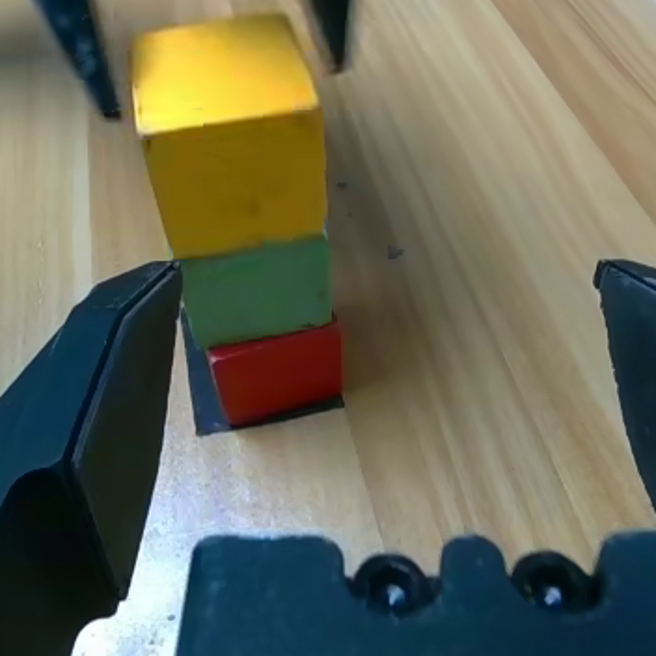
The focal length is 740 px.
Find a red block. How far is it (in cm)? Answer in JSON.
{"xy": [287, 371], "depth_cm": 22.8}
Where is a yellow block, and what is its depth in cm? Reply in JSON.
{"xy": [224, 99], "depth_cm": 16.5}
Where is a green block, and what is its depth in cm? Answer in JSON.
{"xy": [267, 291], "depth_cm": 20.2}
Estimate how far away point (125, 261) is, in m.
0.285
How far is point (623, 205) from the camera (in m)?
0.297
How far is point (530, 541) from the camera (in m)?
0.209
